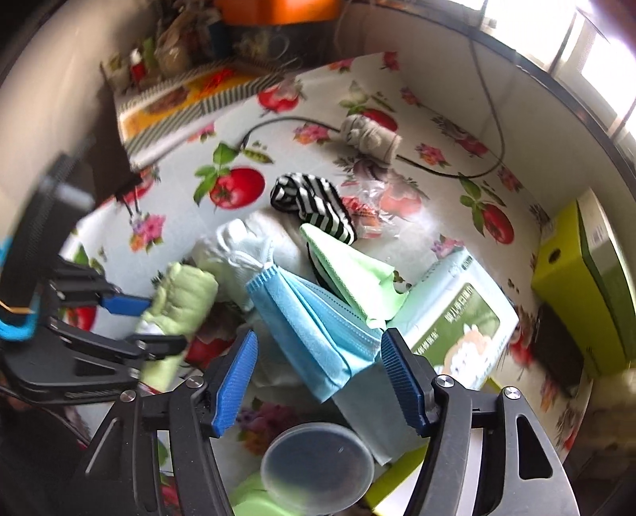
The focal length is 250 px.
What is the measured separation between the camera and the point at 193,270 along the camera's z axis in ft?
0.59

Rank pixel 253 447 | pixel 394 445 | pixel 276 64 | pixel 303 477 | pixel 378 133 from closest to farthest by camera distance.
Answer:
pixel 303 477, pixel 394 445, pixel 253 447, pixel 378 133, pixel 276 64

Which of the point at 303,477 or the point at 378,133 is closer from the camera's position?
the point at 303,477

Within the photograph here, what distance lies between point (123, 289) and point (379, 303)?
0.856 feet

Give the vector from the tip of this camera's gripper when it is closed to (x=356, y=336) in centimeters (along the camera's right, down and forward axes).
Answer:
(2.1, 0.1, 0.4)

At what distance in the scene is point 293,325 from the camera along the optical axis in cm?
13.3

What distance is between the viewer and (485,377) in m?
0.14

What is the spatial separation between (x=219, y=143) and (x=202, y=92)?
0.743 ft

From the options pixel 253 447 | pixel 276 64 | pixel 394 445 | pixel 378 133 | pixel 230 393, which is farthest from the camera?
pixel 276 64

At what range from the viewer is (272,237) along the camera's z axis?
0.697 ft

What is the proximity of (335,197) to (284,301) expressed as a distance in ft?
0.40

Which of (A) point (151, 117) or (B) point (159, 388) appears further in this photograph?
(A) point (151, 117)

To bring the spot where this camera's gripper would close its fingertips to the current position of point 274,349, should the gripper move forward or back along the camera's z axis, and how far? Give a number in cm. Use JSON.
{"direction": "forward", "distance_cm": 2.2}

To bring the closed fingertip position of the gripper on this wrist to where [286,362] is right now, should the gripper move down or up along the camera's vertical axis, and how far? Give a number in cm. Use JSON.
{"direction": "down", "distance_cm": 2.4}

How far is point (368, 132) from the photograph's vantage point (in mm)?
262

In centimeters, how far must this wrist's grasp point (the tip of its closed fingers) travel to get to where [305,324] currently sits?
1.1

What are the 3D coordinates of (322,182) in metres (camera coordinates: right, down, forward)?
(0.004, -0.083, 0.223)

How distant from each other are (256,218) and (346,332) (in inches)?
5.56

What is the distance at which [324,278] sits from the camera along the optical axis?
183mm

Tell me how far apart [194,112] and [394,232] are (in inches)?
14.77

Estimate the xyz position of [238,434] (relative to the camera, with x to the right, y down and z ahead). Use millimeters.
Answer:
(-67, 139, 165)

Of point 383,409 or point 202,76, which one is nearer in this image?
point 383,409

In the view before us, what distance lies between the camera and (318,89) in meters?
0.32

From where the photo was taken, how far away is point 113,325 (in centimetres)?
19.0

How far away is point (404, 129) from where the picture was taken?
13.16 inches

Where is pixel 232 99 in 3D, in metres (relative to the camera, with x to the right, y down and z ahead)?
(-0.152, -0.305, 0.340)

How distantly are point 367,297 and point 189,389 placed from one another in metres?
0.12
